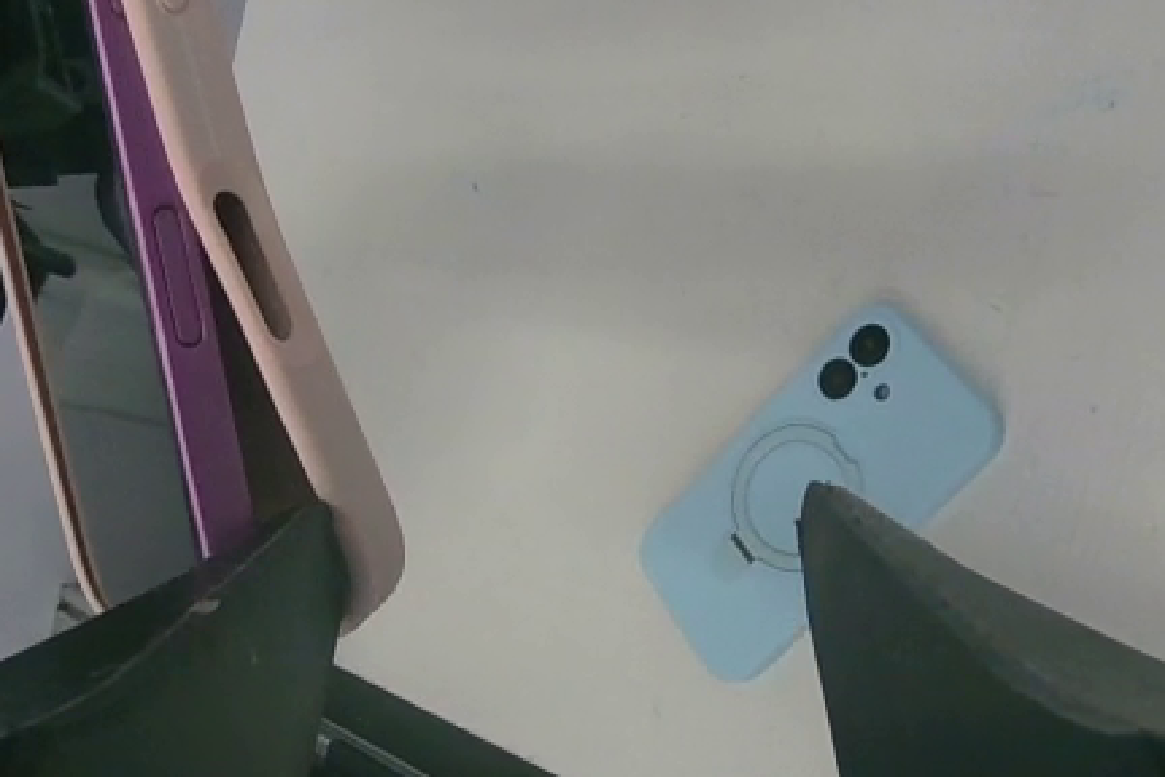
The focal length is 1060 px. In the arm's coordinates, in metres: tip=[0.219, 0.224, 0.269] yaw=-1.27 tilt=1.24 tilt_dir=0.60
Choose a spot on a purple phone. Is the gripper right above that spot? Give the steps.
Purple phone: pixel (165, 249)
Spot straight below the gripper: (1088, 589)
Offset right in the image ≈ -0.028 m
Offset up in the image ≈ 0.033 m
Image right, in the arm's axes = (cos(yaw), sin(yaw)) = (cos(-1.27), sin(-1.27)) = (0.296, -0.955)
Image up, in the arm's axes = (-sin(yaw), cos(yaw)) = (0.955, 0.296)
Move = offset right × image right + offset up × image up = -0.028 × (0.296, -0.955) + 0.033 × (0.955, 0.296) = (0.023, 0.037) m
Target = tip + move = (0.219, 0.224) + (0.023, 0.037) = (0.242, 0.261) m
Length of the move = √(0.023² + 0.037²) = 0.044 m
Lined up (within 0.02 m)? 0.044 ≥ 0.02, so no
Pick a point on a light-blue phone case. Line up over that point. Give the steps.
Light-blue phone case: pixel (910, 433)
Spot straight below the gripper: (1088, 589)
Offset right in the image ≈ -0.051 m
Offset up in the image ≈ 0.057 m
Image right, in the arm's axes = (cos(yaw), sin(yaw)) = (cos(-1.27), sin(-1.27)) = (0.296, -0.955)
Image up, in the arm's axes = (-sin(yaw), cos(yaw)) = (0.955, 0.296)
Move = offset right × image right + offset up × image up = -0.051 × (0.296, -0.955) + 0.057 × (0.955, 0.296) = (0.039, 0.066) m
Target = tip + move = (0.219, 0.224) + (0.039, 0.066) = (0.258, 0.290) m
Length of the move = √(0.039² + 0.066²) = 0.077 m
Lined up before moving (within 0.02 m)? 0.077 ≥ 0.02, so no
